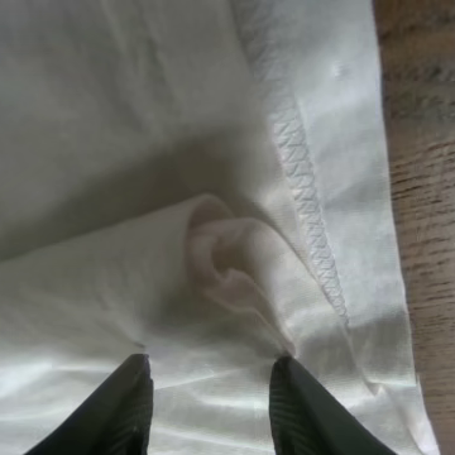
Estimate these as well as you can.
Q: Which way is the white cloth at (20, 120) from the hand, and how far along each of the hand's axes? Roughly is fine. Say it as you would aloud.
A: Four centimetres left, six centimetres up, one centimetre forward.
